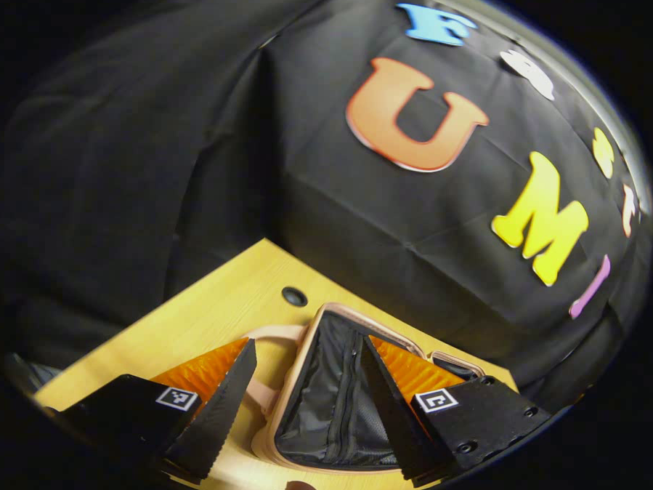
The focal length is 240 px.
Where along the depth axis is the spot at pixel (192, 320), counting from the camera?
About 25.7 centimeters

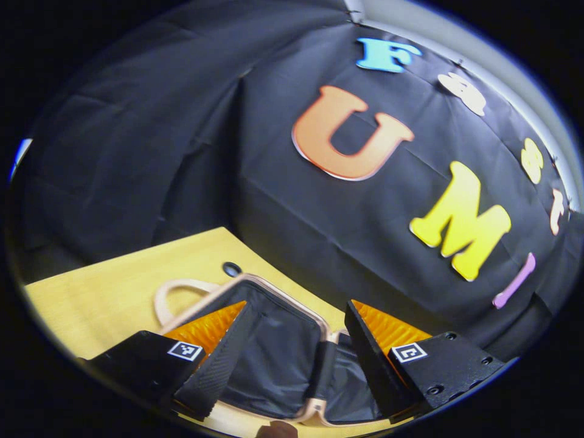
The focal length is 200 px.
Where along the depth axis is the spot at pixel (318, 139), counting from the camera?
About 48.4 centimeters

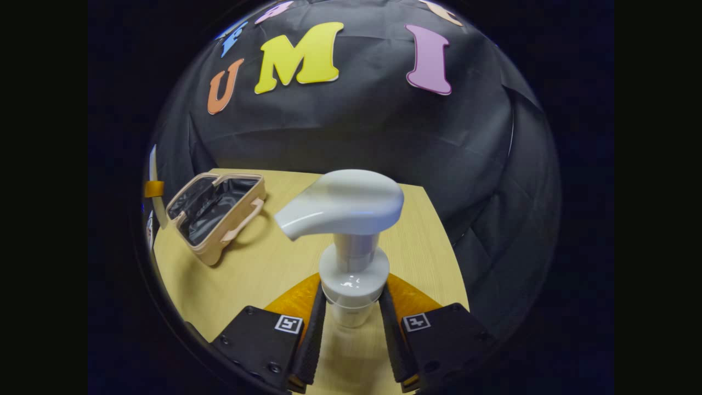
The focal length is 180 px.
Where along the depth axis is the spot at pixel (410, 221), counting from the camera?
About 43.3 centimeters

